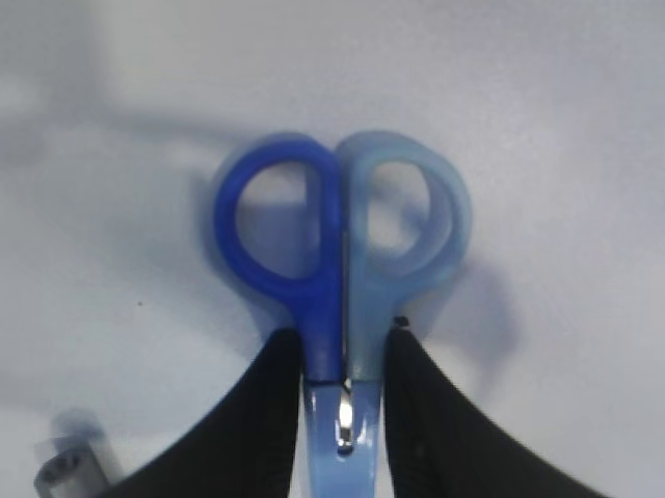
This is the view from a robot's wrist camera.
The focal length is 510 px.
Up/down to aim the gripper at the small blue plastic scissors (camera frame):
up
